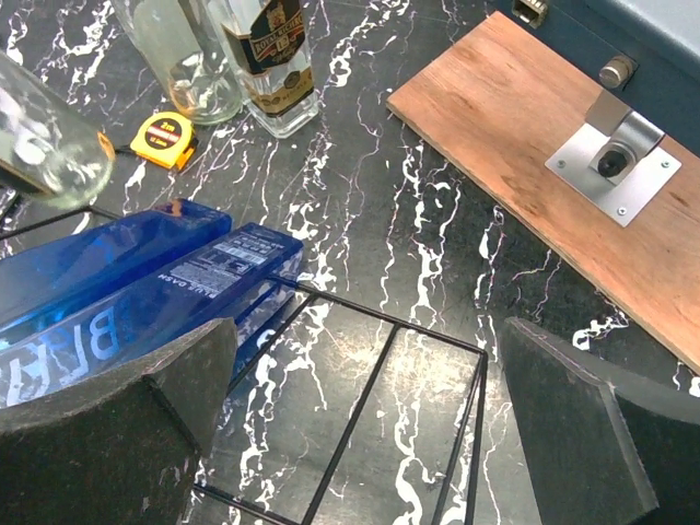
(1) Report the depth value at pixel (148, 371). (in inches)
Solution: Approximately 3.9 in
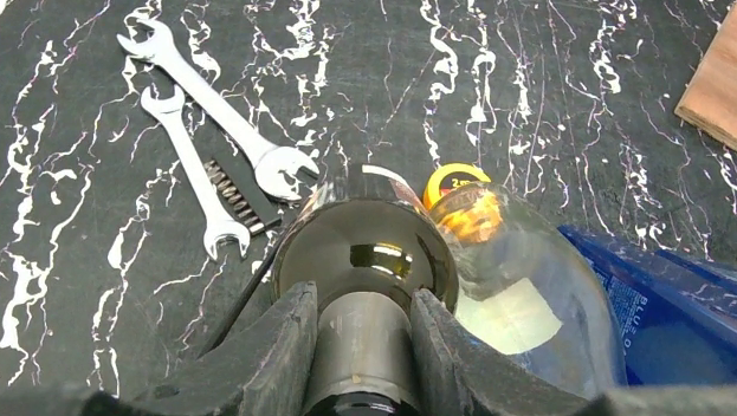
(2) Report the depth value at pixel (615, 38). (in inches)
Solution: Approximately 21.8 in
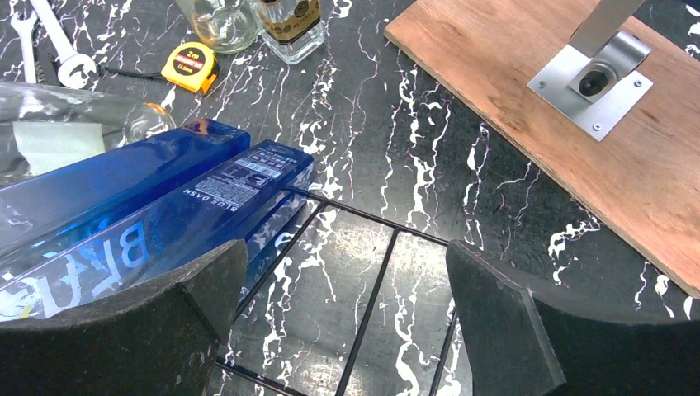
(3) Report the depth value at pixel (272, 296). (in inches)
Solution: Approximately 14.7 in
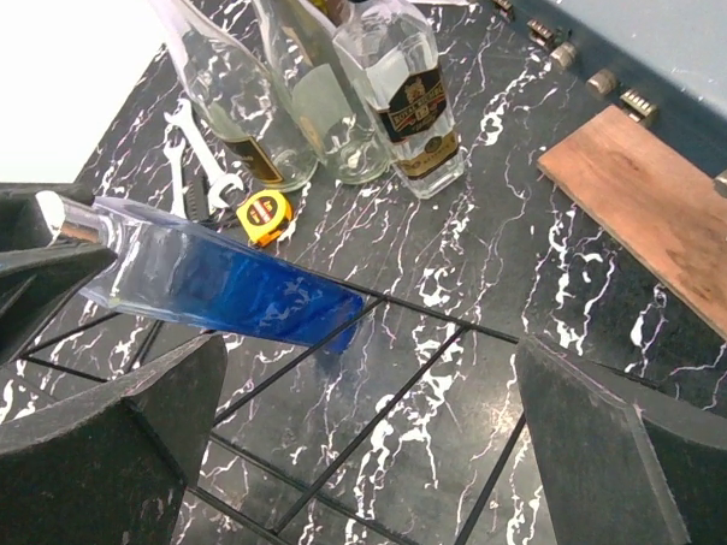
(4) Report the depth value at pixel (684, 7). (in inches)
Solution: Approximately 7.6 in
